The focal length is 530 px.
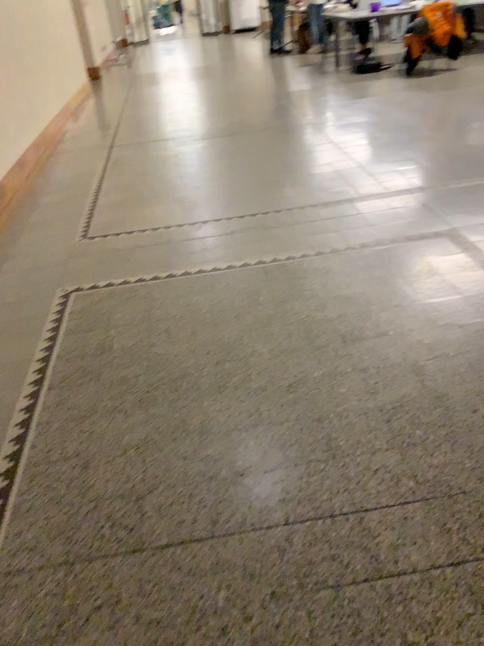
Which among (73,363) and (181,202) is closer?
(73,363)

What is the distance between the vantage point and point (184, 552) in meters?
1.44

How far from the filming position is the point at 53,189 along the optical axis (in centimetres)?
443

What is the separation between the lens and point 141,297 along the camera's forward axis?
8.82 feet

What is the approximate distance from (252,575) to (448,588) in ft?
1.57

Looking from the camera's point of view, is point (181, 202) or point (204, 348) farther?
point (181, 202)

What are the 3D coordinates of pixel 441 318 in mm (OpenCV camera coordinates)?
(851, 8, 2264)

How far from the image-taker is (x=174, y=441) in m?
1.81

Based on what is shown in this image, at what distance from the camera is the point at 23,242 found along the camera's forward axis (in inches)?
139

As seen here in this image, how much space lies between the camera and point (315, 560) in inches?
54.4

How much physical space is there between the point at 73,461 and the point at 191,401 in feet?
1.51

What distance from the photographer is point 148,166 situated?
185 inches

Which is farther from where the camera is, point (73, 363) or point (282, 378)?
point (73, 363)

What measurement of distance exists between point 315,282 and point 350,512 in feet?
4.44

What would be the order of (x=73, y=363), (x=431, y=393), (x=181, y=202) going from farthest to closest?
1. (x=181, y=202)
2. (x=73, y=363)
3. (x=431, y=393)

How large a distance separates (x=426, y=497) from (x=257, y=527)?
1.60 ft

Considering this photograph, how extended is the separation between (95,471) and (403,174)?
10.3ft

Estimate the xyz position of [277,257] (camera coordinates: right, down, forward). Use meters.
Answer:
(0.20, -0.32, 2.94)

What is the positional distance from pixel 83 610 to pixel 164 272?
186cm

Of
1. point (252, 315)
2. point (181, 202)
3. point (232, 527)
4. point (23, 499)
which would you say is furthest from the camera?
point (181, 202)

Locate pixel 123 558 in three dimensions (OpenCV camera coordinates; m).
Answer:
(-0.32, 0.65, 1.45)

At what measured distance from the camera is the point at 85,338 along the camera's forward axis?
95.1 inches

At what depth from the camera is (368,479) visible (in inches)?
62.6
